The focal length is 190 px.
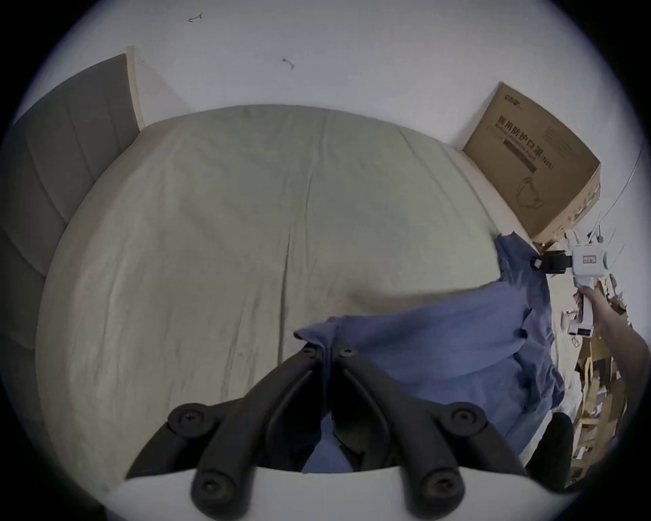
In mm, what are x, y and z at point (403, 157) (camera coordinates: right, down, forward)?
(208, -276, 440)

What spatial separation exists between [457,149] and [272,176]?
3.190ft

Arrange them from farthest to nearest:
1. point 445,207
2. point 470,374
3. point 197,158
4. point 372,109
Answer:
point 372,109 → point 445,207 → point 197,158 → point 470,374

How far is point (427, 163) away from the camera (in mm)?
463

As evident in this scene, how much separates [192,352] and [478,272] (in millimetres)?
440

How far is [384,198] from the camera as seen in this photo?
32.0 cm

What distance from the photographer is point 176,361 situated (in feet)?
0.452

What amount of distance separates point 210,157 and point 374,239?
347mm

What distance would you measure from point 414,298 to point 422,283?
30mm

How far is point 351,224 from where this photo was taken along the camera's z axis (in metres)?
0.270

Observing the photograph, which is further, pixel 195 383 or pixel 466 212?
pixel 466 212

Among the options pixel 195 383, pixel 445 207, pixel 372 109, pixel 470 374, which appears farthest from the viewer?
pixel 372 109

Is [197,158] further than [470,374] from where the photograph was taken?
Yes

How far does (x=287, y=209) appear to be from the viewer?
0.858ft

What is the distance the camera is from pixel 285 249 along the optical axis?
0.229m

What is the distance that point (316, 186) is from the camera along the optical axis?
30.0 centimetres

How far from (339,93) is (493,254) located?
71.0 centimetres

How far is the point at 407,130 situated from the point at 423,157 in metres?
0.261

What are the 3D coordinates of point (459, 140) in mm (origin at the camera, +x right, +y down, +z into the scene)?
(692, -624, 712)

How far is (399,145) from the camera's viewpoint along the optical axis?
1.592ft

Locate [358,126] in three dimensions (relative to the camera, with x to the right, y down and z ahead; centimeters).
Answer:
(10.2, -42.4, 50.3)

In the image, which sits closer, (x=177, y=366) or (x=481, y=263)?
(x=177, y=366)

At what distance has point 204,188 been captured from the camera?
0.841ft
